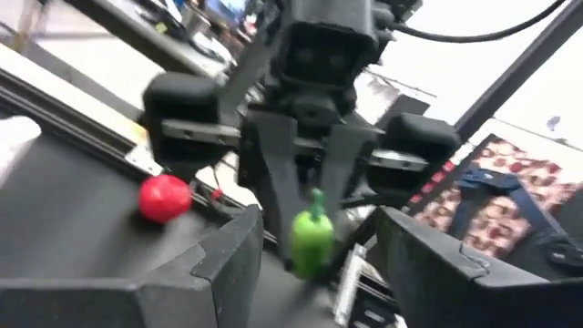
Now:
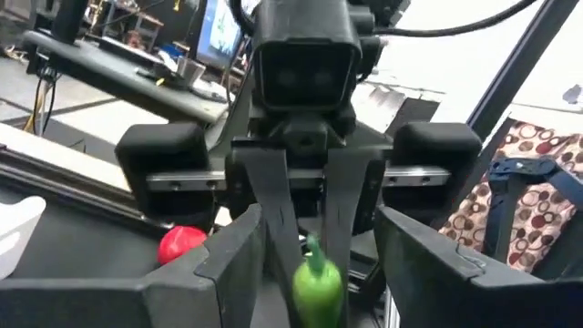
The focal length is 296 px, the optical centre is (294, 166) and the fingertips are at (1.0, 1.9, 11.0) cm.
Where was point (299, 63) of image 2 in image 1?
[319, 44]
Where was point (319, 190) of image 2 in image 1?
[315, 159]
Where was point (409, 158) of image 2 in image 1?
[396, 144]
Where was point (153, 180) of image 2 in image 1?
[168, 127]
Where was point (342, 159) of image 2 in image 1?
[344, 135]
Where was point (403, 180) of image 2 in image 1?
[386, 162]
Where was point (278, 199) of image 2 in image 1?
[282, 160]
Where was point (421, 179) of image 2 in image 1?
[402, 163]
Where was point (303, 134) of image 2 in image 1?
[312, 107]
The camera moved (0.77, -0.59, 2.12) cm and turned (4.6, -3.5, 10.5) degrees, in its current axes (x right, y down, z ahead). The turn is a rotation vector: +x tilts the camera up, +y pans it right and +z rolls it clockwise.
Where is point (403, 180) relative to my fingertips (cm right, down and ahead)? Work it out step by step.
Match in image 1: (386, 162)
Lens distortion: small, but the point shifts too little to triangulate reliably
Depth: about 16.4 cm
Right of the camera = (x - centre x) * depth / focal length = (403 - 294) * 16.4 / 296 = 6.0 cm
Down from the camera = (y - centre y) * depth / focal length = (180 - 166) * 16.4 / 296 = 0.8 cm
Offset = (right, down, depth) - fingertips = (6.0, 0.8, 16.4) - (1.0, 1.9, 11.0) = (5.0, -1.1, 5.4) cm
Would closing now pinch that exact spot? no
